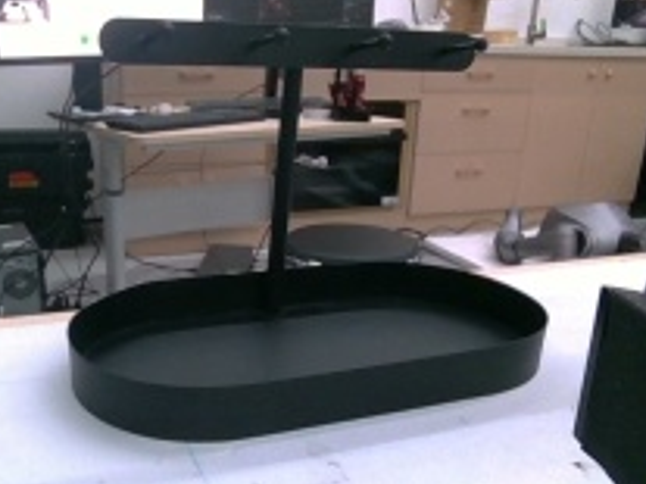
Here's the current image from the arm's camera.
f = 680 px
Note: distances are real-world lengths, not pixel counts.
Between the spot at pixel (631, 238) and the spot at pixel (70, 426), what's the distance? ~2.53 m
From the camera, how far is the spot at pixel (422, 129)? Roughly 3.20 m.
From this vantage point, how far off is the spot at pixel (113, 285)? The spot at pixel (113, 285) sits about 1.96 m away.
